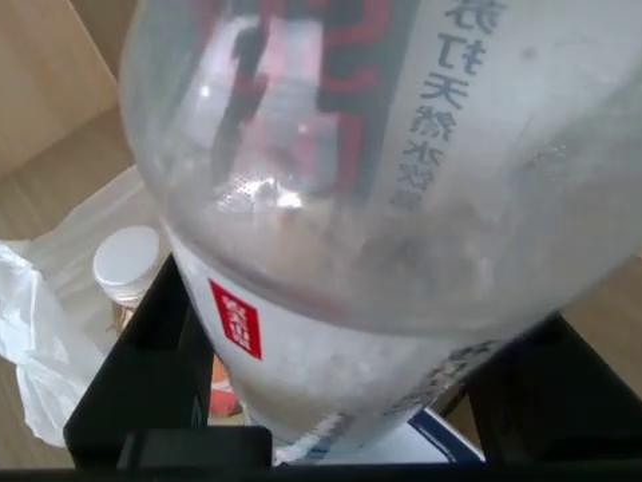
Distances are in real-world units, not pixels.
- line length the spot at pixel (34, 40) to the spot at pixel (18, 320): 44.8 centimetres
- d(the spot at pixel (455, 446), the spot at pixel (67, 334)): 26.0 centimetres
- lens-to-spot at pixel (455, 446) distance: 29.4 centimetres
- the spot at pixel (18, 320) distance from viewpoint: 25.9 centimetres
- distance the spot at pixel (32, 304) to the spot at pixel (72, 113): 45.4 centimetres
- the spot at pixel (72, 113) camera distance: 61.1 centimetres
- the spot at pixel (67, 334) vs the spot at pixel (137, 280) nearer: the spot at pixel (137, 280)
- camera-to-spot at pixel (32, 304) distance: 26.2 centimetres
